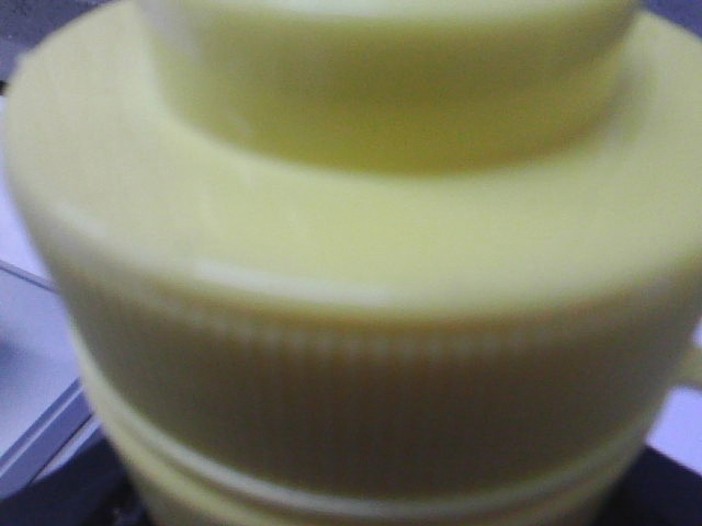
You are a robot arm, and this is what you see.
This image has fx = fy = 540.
(1) Point (599, 292): less than 40 millimetres from camera?
Solution: no
(2) I wonder if point (692, 80) is further away from the camera than point (425, 103).
Solution: yes
(3) From this vantage point, how far off is point (21, 316), in millimeters? No need to be exact. Write numbers in words.
Solution: two hundred thirty-two millimetres
(4) Please determine how far apart point (692, 80) and point (425, 103) are. In millimeters, please. No need to be exact. Write numbers in words.
Solution: sixty-seven millimetres
(5) Work out how far point (193, 133) is from the camera's viewpoint. In millimeters, please. No need to be exact. Write numbers in words.
Solution: seventy-three millimetres
(6) How much is the distance from point (21, 316) to point (495, 143), in millimeters? No need to be exact. Write numbers in words.
Solution: two hundred twenty-eight millimetres
(7) Estimate, in the real 3D scene, the distance from point (193, 133) to point (580, 56). In millimeters, please. No need to be exact. Write numbers in words.
Solution: seventy-three millimetres
(8) I'm trying to tell which is farther from the camera, point (495, 143) or point (580, 56).
Solution: point (580, 56)
